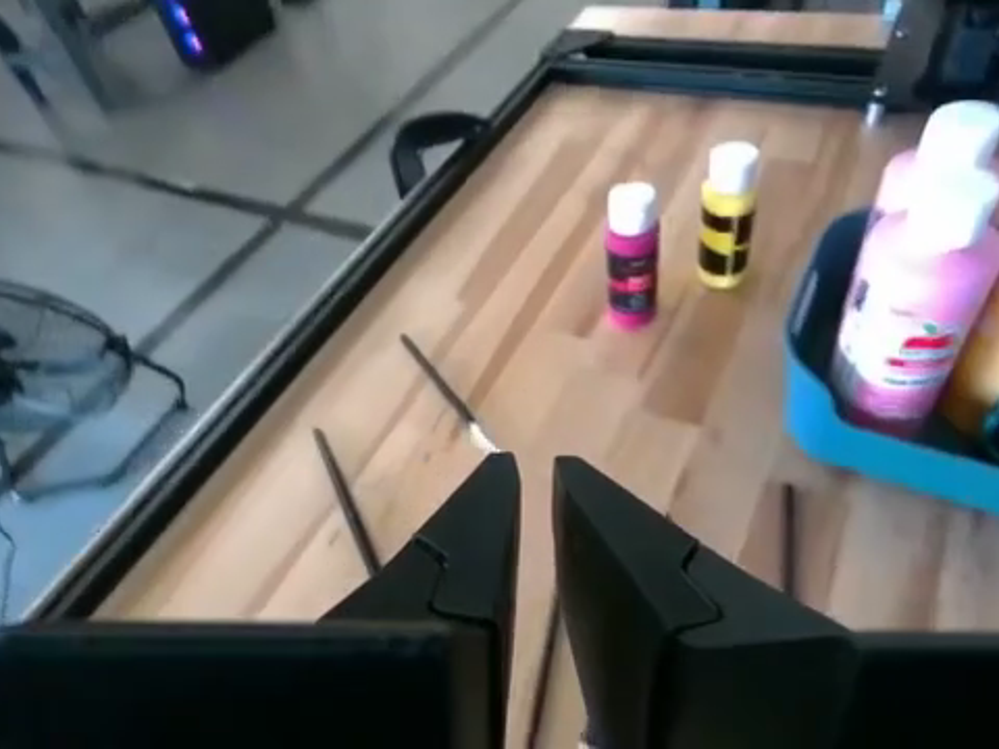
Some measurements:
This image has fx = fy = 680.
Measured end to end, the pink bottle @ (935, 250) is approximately 13.1 cm.
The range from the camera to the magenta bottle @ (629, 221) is 40.4 cm.
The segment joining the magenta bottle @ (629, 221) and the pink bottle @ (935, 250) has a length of 17.0 cm.
